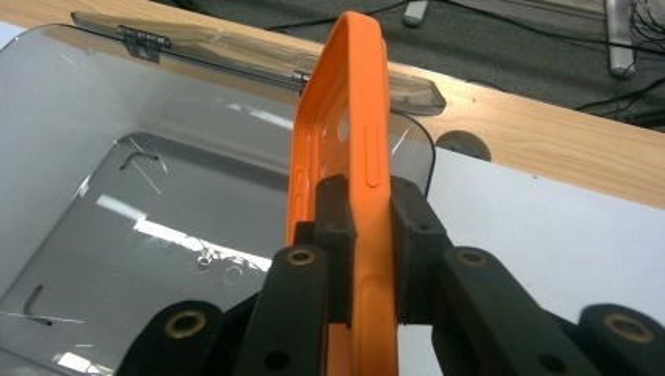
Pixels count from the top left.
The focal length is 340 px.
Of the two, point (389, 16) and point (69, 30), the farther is point (389, 16).
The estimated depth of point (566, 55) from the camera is 127.5cm.
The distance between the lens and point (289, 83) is 18.0cm.
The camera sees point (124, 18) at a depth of 36.5cm.
